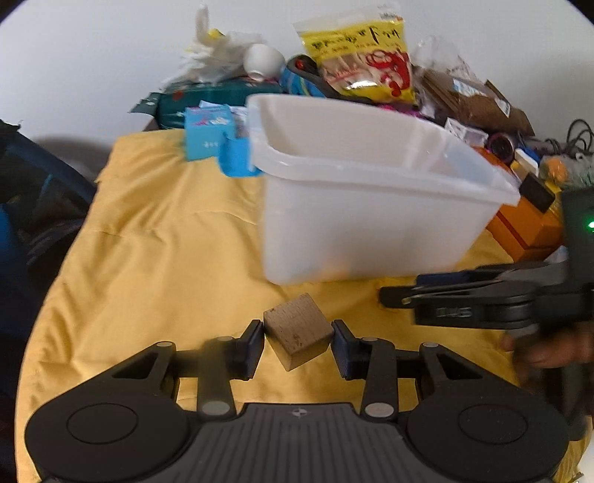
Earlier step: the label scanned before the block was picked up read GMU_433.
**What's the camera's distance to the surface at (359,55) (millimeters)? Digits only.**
467

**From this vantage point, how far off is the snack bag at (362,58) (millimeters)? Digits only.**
466

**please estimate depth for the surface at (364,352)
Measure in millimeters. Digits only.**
101

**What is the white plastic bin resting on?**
A yellow cloth-covered surface.

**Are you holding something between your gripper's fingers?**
Yes, a small block.

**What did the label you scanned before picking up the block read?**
The label read GMU_433.

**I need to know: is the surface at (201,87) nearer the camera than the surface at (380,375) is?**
no

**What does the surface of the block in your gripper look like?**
It is brown with a plain, wood-like look.

